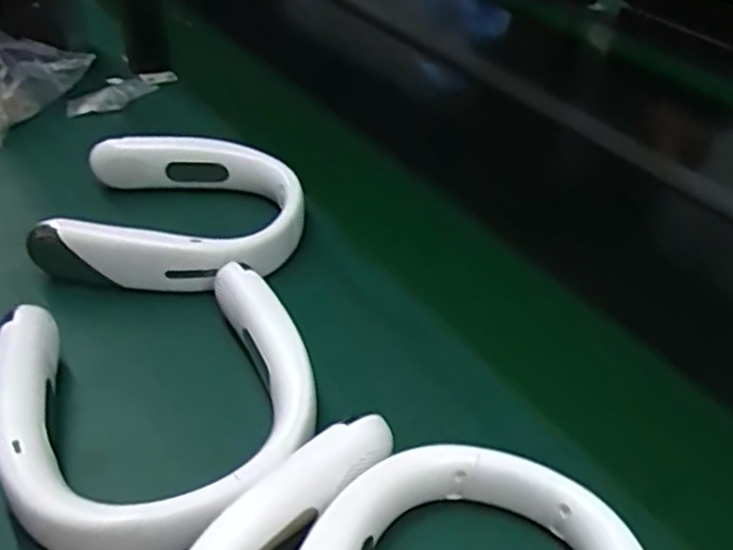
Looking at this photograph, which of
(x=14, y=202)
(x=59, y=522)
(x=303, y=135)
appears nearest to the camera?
(x=59, y=522)

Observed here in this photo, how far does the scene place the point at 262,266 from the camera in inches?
23.69

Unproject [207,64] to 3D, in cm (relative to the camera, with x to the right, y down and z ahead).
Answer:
(-26.2, -35.2, 115.1)

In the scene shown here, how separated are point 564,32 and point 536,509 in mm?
1300

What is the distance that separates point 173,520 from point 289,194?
31.9 centimetres

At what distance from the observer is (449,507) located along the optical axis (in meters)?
0.438

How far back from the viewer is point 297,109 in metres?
1.239

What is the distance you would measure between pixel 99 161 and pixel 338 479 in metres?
0.429

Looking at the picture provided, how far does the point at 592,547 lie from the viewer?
0.390 metres

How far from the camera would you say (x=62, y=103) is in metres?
0.806

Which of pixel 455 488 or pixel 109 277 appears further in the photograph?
pixel 109 277

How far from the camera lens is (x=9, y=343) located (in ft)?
1.573

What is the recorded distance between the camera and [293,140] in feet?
4.096

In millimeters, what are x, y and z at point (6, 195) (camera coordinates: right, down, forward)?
(-334, -77, 683)

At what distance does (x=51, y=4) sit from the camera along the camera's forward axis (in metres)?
0.812

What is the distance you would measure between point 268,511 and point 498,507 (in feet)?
0.472

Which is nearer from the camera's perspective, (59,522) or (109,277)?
(59,522)

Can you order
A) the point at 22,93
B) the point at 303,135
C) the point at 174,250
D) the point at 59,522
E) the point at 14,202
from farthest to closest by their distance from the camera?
the point at 303,135 → the point at 22,93 → the point at 14,202 → the point at 174,250 → the point at 59,522

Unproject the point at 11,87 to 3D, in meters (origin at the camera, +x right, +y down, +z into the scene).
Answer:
(-0.379, -0.205, 0.776)

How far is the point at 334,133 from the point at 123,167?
636 mm

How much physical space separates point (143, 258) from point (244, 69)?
694 millimetres

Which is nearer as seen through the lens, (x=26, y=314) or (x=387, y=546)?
(x=387, y=546)

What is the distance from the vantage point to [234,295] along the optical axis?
1.743 ft
